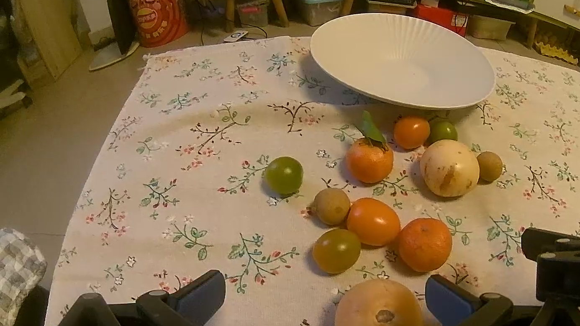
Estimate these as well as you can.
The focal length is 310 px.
Question: A hand sweeping in sideways from the right side of the frame would come level with which one first, the green tomato @ (282, 173) or the large tan round fruit @ (377, 316)?
Answer: the large tan round fruit

Question: With pixel rows counted downward from the top edge, which has the larger row number, the pale round fruit @ (450, 169) or the orange tomato @ (373, 220)?
Answer: the orange tomato

Question: After rotating the image a quarter turn to the left, would the green tomato @ (282, 173) sit above or below the large tan round fruit @ (377, 316)?
Answer: below

Question: If someone viewed this photo upside down, would the large tan round fruit @ (377, 316) look higher than the orange tomato @ (373, 220) to them?
Answer: yes

Question: If a depth image from this camera shows near things brighter, would the green tomato @ (282, 173) appear brighter than the large tan round fruit @ (377, 316)?
Answer: no

Question: Which of the green tomato @ (282, 173) or the large tan round fruit @ (377, 316) could a straight wire from the camera reach only using the longer length?
Answer: the green tomato

